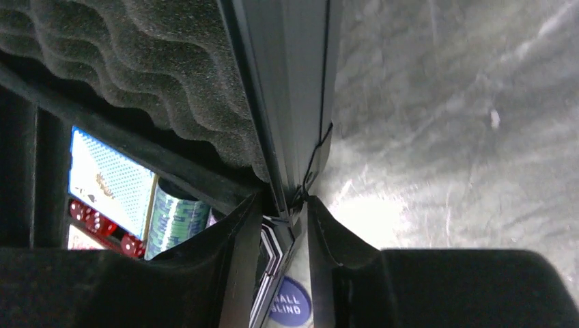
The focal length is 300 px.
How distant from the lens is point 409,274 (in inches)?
1.27

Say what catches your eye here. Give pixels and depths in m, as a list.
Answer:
- blue round button (290, 307): 0.240 m

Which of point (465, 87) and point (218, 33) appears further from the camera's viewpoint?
point (465, 87)

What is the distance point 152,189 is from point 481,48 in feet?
0.723

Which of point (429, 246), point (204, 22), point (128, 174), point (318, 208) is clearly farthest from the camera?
point (128, 174)

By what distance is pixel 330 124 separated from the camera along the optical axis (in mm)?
163

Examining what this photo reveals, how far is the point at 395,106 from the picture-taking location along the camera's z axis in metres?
0.162

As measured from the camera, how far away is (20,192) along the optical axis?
11.24 inches

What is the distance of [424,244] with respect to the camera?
0.587 ft

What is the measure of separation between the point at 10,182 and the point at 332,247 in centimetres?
34.3

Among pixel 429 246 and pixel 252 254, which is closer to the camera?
pixel 252 254

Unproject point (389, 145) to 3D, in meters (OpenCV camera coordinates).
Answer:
(0.054, -0.010, 0.170)

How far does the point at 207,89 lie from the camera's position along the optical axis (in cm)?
12.0

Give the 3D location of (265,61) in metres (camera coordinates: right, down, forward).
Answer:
(-0.008, -0.026, 0.076)

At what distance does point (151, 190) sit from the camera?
217 mm

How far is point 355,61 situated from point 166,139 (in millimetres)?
117

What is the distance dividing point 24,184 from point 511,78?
39.3 centimetres

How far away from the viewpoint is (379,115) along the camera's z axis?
0.168 metres
